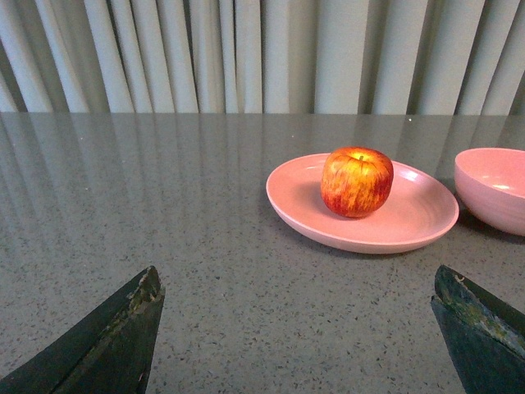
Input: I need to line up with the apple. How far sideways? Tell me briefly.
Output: Probably 3.1 in to the right.
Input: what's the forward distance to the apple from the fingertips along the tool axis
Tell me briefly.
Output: 7.6 in more.
